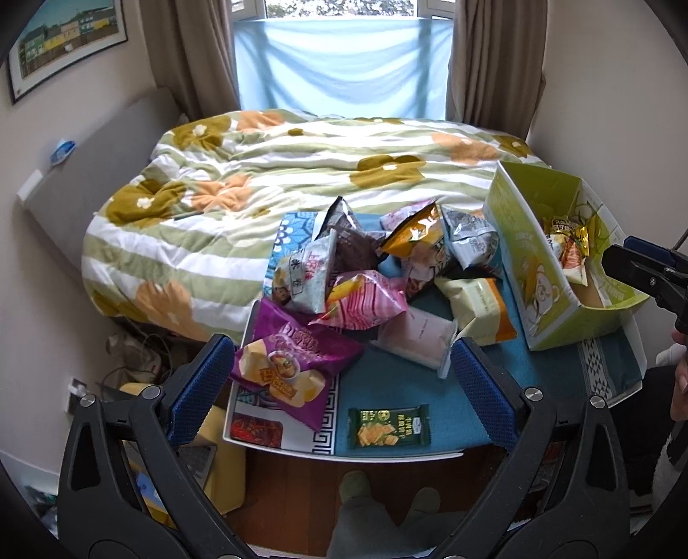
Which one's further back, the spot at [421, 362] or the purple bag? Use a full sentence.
Ranking the spot at [421, 362] and the purple bag by depth, the farther comes out as the spot at [421, 362].
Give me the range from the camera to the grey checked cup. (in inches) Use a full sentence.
I don't see any grey checked cup in this image.
